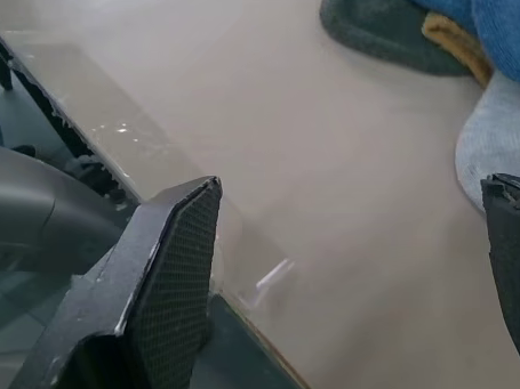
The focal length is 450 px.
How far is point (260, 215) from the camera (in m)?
0.145
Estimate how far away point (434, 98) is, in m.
0.170
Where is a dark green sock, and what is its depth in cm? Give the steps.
Pixel: (369, 18)
Endpoints: (387, 60), (409, 1)
Size in the image = √((409 − 387)² + (60 − 1)²) = 63 px
True size ≈ 2.7 cm
Distance from the camera = focal length × true size / size in the image = 450 × 2.7 / 63 = 19.3 cm
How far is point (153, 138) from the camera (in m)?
0.172
